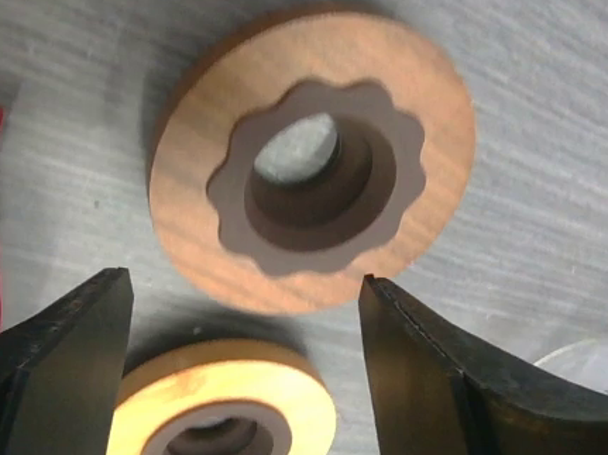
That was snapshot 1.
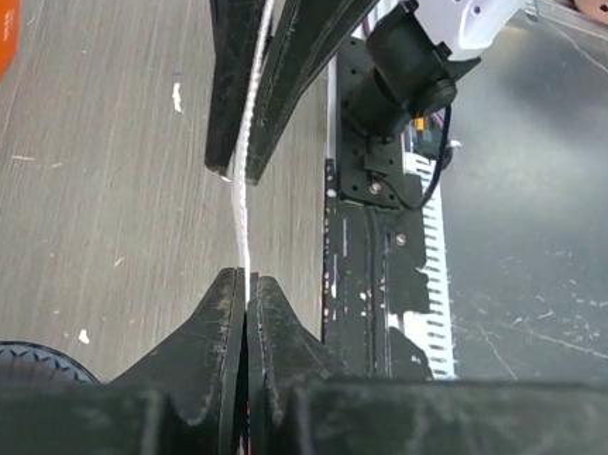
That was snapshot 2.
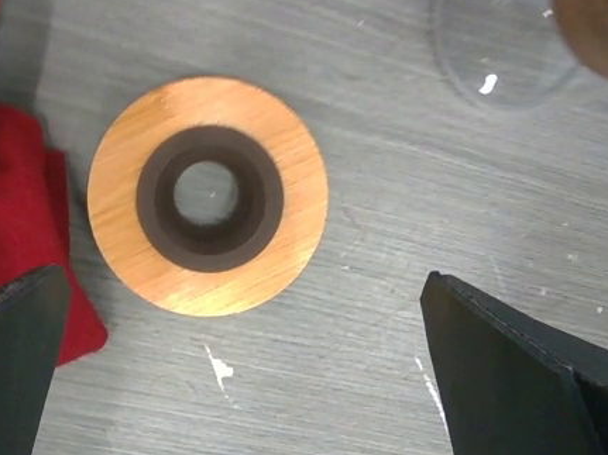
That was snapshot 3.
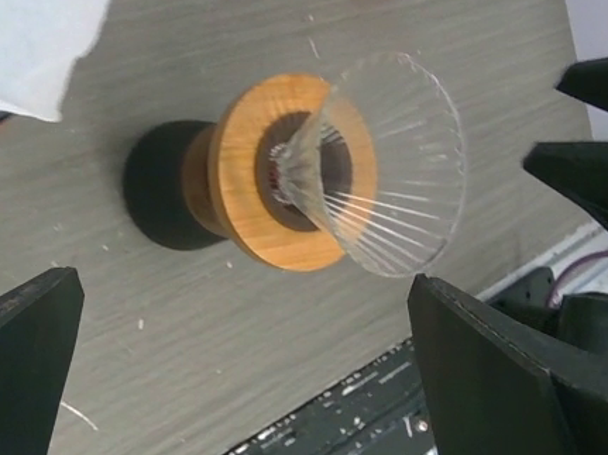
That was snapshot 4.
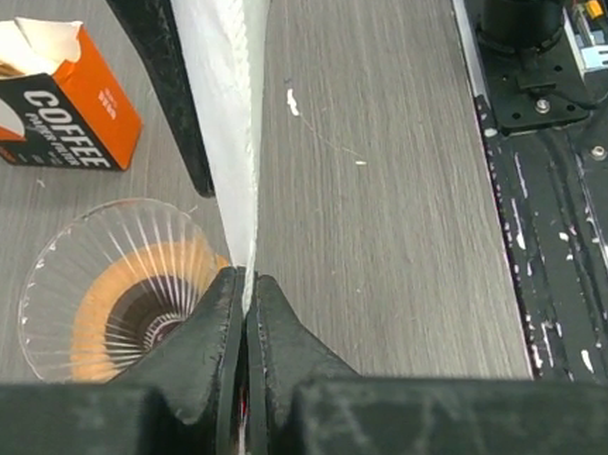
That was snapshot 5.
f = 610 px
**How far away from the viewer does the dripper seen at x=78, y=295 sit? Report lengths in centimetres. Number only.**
30.4

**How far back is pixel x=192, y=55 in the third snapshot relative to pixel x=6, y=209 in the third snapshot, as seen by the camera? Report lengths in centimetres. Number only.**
4.2

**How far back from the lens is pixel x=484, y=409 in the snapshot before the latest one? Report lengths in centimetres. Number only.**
10.6

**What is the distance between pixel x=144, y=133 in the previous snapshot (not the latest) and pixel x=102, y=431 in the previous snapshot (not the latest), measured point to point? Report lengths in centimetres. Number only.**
20.1

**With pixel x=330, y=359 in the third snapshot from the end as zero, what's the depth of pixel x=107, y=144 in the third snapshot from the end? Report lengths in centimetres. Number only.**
-6.3

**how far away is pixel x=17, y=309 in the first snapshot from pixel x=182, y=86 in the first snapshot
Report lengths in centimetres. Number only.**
10.4

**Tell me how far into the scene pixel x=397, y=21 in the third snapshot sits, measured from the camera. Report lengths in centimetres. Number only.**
28.1

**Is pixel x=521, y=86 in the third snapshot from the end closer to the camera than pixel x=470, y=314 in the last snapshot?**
Yes

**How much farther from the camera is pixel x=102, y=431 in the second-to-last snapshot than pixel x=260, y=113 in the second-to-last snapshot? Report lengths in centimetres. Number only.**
9.7

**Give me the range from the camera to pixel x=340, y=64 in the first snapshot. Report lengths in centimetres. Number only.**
16.0

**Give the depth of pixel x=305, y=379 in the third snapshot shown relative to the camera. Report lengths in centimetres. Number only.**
29.8

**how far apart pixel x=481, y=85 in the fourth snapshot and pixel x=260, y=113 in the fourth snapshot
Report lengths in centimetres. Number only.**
39.4

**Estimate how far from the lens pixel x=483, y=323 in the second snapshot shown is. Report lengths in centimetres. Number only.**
59.8

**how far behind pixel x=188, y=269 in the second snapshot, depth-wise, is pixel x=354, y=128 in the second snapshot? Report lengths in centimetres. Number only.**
12.1

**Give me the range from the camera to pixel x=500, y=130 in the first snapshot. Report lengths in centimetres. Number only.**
22.5

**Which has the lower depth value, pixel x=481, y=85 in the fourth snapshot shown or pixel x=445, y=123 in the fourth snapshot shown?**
pixel x=445, y=123 in the fourth snapshot shown

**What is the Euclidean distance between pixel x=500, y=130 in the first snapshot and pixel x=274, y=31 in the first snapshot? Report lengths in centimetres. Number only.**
10.9

